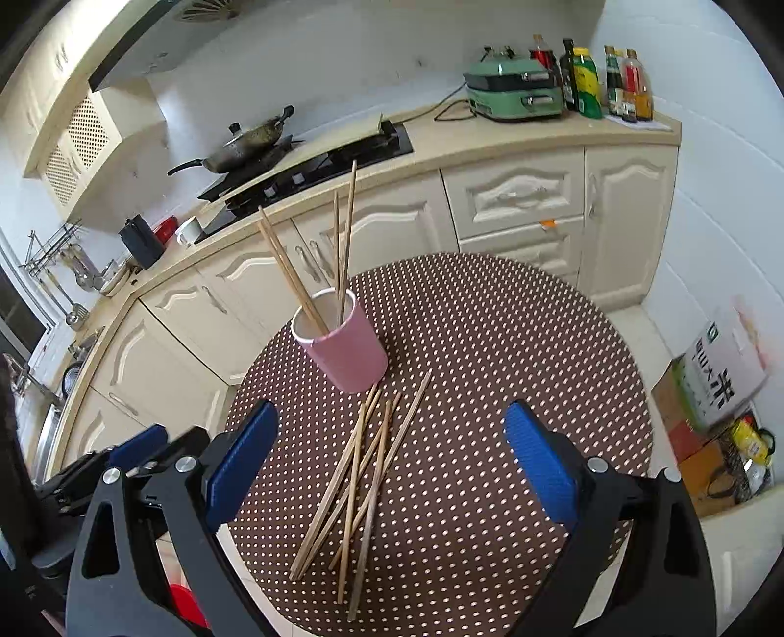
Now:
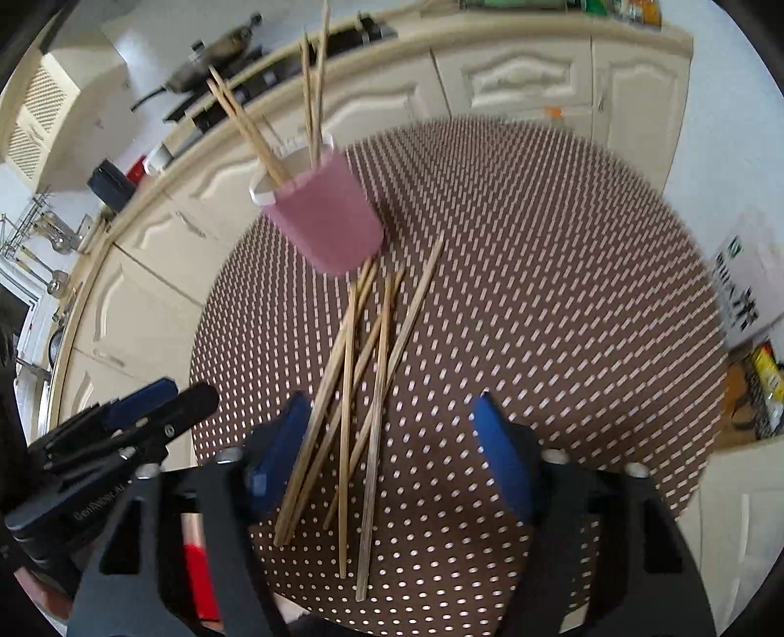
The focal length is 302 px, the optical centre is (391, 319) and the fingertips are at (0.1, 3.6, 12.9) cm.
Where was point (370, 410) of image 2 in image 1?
[369, 492]
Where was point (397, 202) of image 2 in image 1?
[400, 335]
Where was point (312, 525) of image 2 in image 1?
[320, 567]
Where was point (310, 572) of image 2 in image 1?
[315, 599]
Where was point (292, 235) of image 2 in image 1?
[320, 365]
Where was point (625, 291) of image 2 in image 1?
[590, 404]
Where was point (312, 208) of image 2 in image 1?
[338, 350]
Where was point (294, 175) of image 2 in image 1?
[324, 319]
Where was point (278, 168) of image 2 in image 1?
[311, 308]
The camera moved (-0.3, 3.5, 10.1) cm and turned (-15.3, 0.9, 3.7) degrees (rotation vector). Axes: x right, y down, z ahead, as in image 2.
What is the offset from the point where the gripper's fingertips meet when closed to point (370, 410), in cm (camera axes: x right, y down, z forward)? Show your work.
Same point in image 1: (369, 492)
Lens distortion: too large to triangulate
Depth ≈ 20.8 cm
Right of the camera ≈ -1.5 cm
Down from the camera ≈ 6.5 cm
From the fingertips = (right, down, depth) - fingertips = (-1.5, 6.5, 20.8) - (0.1, 3.6, 12.9) = (-1.6, 2.9, 7.9) cm
Would the fingertips close on that exact spot? no
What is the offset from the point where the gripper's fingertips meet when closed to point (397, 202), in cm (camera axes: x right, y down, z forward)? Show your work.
Same point in image 1: (400, 335)
Lens distortion: too large to triangulate
Depth ≈ 29.9 cm
Right of the camera ≈ 0.6 cm
Down from the camera ≈ -12.2 cm
From the fingertips = (right, down, depth) - fingertips = (0.6, -12.2, 29.9) - (0.1, 3.6, 12.9) = (0.5, -15.8, 17.0) cm
Would the fingertips close on that exact spot? no
